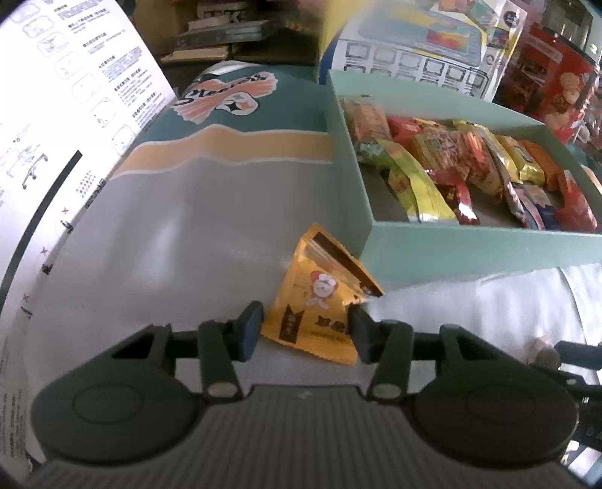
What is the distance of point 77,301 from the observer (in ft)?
0.52

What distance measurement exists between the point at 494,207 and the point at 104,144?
436 millimetres

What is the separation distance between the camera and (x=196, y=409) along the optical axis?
5.1 cm

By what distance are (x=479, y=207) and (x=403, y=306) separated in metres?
0.15

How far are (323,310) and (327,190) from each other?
12.1 cm

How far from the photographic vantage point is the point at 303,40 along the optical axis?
0.44m

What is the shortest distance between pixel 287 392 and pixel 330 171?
0.720ft

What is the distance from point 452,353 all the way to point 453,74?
0.45 meters

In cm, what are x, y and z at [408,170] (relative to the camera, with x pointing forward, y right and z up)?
(17.3, 6.9, 4.8)

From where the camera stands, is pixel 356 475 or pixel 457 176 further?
pixel 457 176

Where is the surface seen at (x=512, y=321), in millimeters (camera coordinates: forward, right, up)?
(171, 167, -64)

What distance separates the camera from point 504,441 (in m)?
0.04

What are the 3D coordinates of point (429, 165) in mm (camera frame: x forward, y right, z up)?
(215, 107, 65)

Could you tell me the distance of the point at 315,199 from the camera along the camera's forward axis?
0.23 meters

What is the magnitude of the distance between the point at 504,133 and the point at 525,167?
107 millimetres

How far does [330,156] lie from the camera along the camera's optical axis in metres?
0.27

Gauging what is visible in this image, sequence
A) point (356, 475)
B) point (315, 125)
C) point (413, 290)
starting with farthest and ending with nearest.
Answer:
point (315, 125), point (413, 290), point (356, 475)

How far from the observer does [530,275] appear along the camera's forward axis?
7.76 inches

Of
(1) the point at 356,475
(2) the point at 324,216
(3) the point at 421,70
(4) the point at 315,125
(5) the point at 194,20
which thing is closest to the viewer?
(1) the point at 356,475

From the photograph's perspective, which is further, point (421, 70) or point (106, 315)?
point (421, 70)

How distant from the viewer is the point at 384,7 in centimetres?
27.1

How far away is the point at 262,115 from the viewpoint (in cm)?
31.2

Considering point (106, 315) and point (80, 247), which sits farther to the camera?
point (80, 247)
